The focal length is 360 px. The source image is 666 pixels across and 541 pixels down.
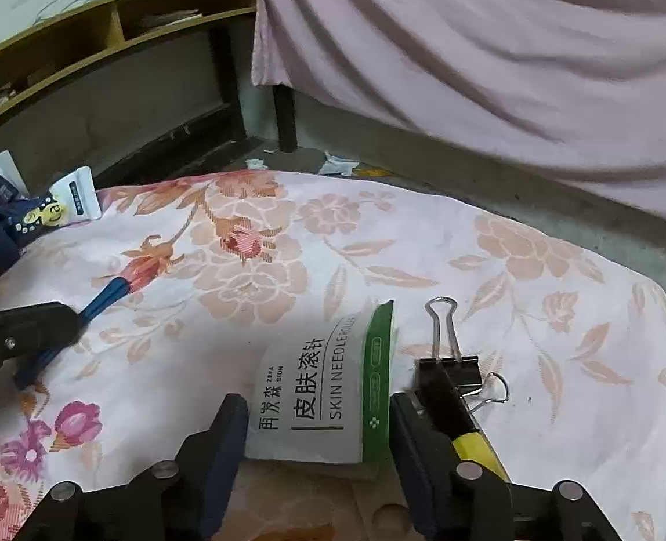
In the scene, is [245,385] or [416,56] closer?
[245,385]

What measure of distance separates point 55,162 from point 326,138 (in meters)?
0.918

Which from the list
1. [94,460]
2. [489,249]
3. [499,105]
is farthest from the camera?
[499,105]

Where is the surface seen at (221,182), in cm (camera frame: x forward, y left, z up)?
(22.4, 7.3, 5.9)

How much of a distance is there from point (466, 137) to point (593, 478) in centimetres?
85.2

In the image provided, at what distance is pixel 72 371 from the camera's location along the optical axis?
0.121m

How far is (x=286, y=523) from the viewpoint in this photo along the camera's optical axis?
90 millimetres

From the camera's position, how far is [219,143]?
133.6 cm

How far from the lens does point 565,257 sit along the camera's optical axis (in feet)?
0.517

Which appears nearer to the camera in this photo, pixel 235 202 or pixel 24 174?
pixel 235 202

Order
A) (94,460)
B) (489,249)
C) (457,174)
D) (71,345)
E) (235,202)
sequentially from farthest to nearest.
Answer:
1. (457,174)
2. (235,202)
3. (489,249)
4. (71,345)
5. (94,460)

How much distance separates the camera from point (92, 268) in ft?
0.568

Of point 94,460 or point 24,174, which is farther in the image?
point 24,174

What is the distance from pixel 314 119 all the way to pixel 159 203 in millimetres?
1085

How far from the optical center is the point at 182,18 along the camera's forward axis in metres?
0.718

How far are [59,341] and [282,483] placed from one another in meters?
0.114

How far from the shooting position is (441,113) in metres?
0.799

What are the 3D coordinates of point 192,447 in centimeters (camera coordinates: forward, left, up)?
(7.8, 3.6, -4.5)

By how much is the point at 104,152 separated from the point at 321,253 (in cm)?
116.7

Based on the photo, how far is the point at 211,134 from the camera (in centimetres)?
128.0

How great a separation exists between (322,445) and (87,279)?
15.9 centimetres

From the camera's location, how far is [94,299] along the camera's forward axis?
153mm

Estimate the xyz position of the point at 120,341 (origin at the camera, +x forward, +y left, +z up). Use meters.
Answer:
(0.138, 0.095, -0.030)
